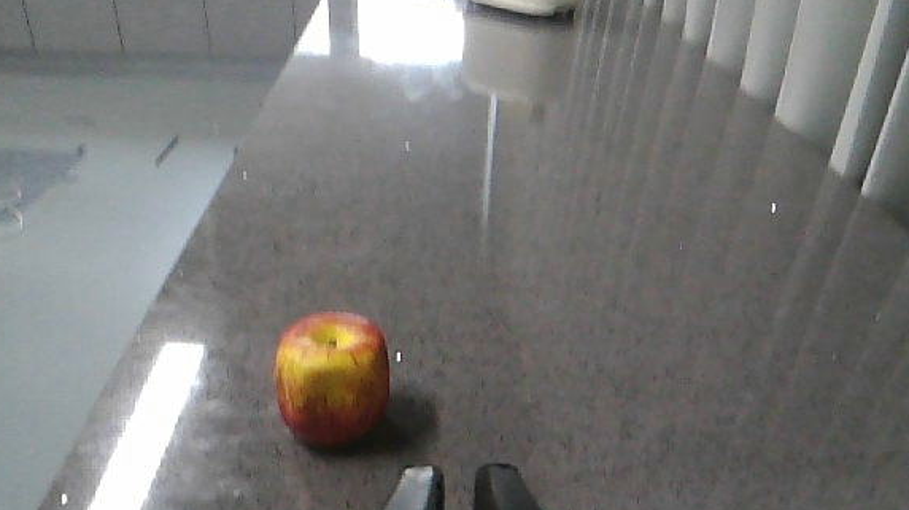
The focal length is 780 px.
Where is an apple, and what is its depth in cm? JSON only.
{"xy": [332, 351], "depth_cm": 43.9}
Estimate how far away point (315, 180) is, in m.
0.819
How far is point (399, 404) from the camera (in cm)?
50.6
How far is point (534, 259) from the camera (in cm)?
68.8
